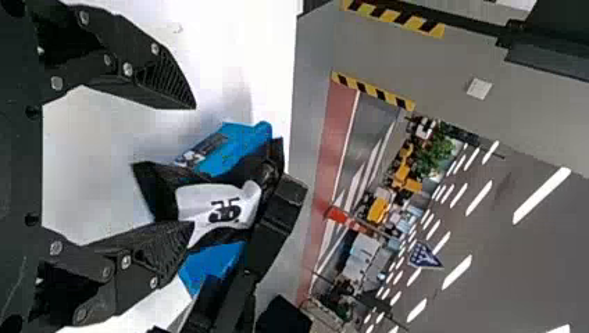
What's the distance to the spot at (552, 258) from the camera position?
~370.6 cm

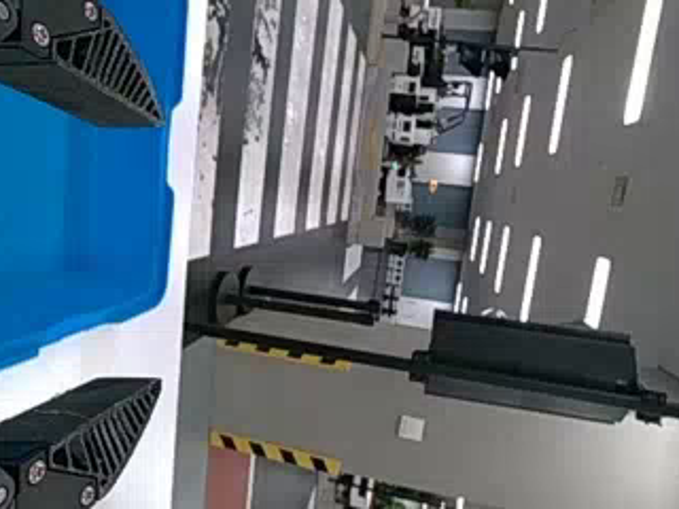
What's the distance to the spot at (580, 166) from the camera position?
~511.1 cm

